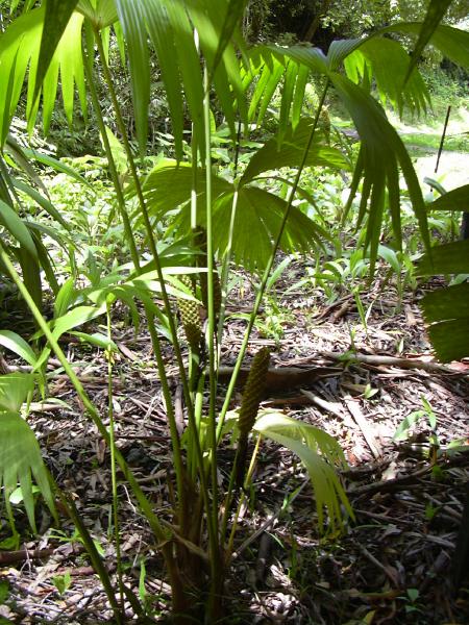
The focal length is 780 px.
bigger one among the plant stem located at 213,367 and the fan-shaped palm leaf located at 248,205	The plant stem
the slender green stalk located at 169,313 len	4.4 ft
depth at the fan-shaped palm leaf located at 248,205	8.7 ft
